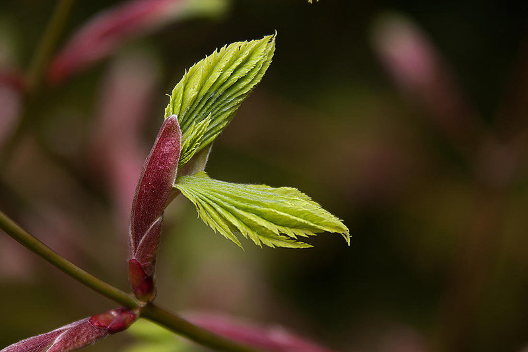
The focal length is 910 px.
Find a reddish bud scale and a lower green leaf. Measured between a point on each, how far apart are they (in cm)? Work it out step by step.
Reddish bud scale: at (152, 207), depth ≈ 12.9 cm
Lower green leaf: at (259, 211), depth ≈ 12.1 cm
Gap in the image plane ≈ 1.5 cm
Depth gap = 12.9 − 12.1 = 0.8 cm
Straight-line distance = √(gap in the image plane² + depth gap²) = √(1.5² + 0.8²) = 1.7 cm
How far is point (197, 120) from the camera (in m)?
0.13
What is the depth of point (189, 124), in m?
0.13
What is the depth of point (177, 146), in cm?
12.5
